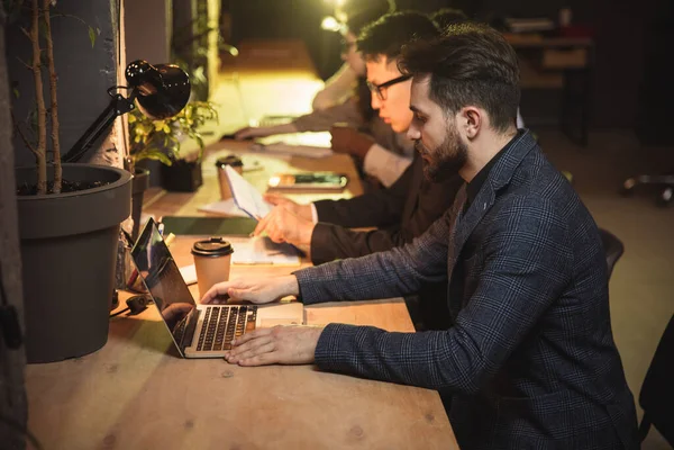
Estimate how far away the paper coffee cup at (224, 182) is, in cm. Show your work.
Endpoints: (224, 156), (231, 197)
Physical size ≈ 15.1 cm
Size in pixels = sqrt((231 - 224)^2 + (197 - 156)^2) = 42 px
Focal length ≈ 860 px
Depth = focal length * physical size / size in pixels = 860 * 15.1 / 42 = 309.2 cm
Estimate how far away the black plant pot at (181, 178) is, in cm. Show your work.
Endpoints: (160, 176), (202, 176)
Physical size ≈ 15.5 cm
Size in pixels = 202 - 160 = 42 px
Depth = focal length * physical size / size in pixels = 860 * 15.5 / 42 = 317.4 cm
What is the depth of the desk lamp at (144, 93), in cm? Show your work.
Endpoints: (62, 157), (190, 96)
Physical size ≈ 31.3 cm
Size in pixels = sqrt((190 - 62)^2 + (157 - 96)^2) = 142 px
Depth = focal length * physical size / size in pixels = 860 * 31.3 / 142 = 189.6 cm
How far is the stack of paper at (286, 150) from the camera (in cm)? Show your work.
Endpoints: (250, 146), (332, 153)
Physical size ≈ 38.7 cm
Size in pixels = sqrt((332 - 250)^2 + (153 - 146)^2) = 82 px
Depth = focal length * physical size / size in pixels = 860 * 38.7 / 82 = 405.9 cm
